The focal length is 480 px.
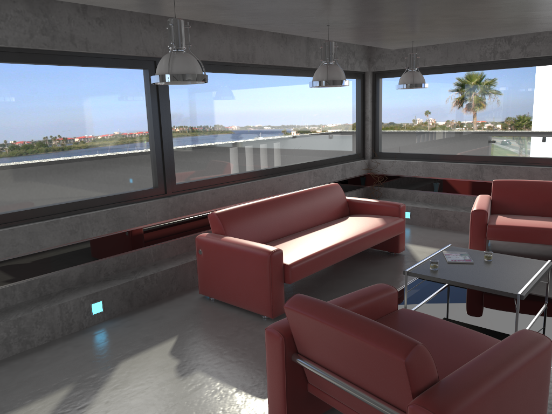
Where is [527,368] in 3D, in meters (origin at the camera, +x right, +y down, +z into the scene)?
(1.21, 0.78, 2.30)

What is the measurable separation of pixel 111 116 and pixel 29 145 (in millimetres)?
854

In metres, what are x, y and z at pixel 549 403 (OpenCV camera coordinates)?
(1.72, 1.24, 3.02)

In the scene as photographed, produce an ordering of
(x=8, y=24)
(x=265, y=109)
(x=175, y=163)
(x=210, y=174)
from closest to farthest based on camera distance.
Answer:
(x=8, y=24) → (x=175, y=163) → (x=210, y=174) → (x=265, y=109)

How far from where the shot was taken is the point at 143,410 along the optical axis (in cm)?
309

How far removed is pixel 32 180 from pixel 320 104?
446 cm

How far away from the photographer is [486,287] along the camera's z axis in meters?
3.83

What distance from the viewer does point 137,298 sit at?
15.5 feet

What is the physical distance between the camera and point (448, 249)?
16.0 feet

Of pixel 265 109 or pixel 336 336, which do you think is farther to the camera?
pixel 265 109

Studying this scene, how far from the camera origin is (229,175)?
6.05m

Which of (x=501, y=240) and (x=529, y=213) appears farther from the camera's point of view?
(x=529, y=213)

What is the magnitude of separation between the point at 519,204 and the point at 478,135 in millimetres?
1671

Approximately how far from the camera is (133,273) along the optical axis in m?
4.85

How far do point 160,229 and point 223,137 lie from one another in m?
1.49

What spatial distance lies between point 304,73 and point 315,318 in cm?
520

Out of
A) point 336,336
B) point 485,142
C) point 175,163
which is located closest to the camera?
point 336,336

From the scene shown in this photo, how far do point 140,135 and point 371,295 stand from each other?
10.3ft

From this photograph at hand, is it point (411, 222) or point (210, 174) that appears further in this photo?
point (411, 222)

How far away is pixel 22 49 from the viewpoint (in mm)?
4048

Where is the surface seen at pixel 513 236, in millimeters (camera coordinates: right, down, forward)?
(2656, 328, 5335)

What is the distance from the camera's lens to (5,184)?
163 inches

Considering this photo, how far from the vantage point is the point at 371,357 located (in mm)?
2154
